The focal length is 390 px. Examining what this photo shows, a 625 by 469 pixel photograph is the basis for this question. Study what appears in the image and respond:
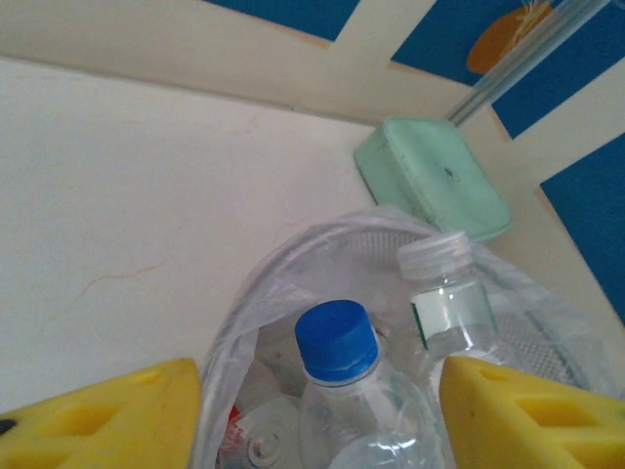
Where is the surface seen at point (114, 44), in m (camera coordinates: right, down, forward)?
(-0.267, -0.255, 0.511)

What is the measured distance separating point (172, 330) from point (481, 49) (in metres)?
0.733

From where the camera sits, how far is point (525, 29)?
28.35 inches

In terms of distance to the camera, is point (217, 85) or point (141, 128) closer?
point (141, 128)

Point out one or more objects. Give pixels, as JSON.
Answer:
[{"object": "blue-capped bottle", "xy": [337, 337]}]

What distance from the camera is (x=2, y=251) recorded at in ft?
1.189

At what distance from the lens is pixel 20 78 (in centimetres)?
45.6

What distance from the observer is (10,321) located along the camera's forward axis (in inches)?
13.38

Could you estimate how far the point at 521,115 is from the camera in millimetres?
784

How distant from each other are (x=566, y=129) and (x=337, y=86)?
44.1cm

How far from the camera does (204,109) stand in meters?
0.581

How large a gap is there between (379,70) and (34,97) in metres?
0.537

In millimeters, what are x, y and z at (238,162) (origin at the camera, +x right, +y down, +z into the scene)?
(-109, -105, 565)

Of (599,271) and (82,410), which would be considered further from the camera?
(599,271)

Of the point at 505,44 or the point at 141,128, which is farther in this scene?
the point at 505,44

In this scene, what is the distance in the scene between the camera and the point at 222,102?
0.608m

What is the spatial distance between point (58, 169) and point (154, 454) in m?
0.453

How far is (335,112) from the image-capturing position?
30.42 inches
